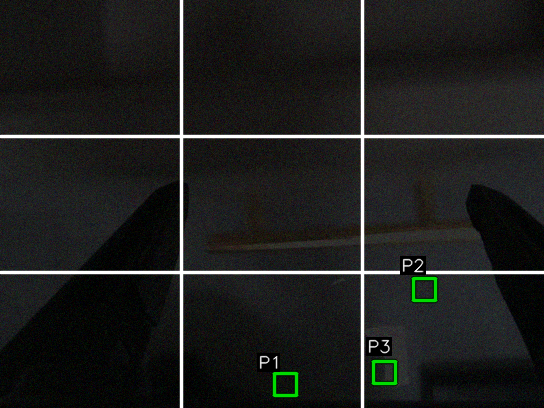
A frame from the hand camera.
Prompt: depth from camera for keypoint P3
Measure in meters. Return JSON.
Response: {"answer_m": 0.260}

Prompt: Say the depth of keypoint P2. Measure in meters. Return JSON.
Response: {"answer_m": 0.256}

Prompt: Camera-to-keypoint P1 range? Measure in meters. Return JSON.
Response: {"answer_m": 0.270}

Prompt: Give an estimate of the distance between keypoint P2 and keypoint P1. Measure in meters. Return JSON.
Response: {"answer_m": 0.123}

